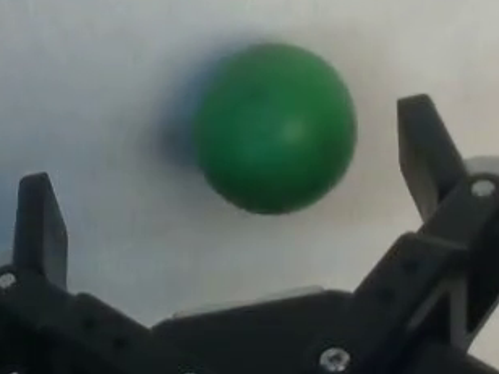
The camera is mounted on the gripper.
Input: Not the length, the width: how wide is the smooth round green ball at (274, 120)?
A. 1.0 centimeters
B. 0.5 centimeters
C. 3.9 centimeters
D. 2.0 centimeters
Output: C. 3.9 centimeters
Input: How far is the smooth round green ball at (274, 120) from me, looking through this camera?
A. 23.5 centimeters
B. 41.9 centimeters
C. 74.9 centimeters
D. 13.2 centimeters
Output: A. 23.5 centimeters
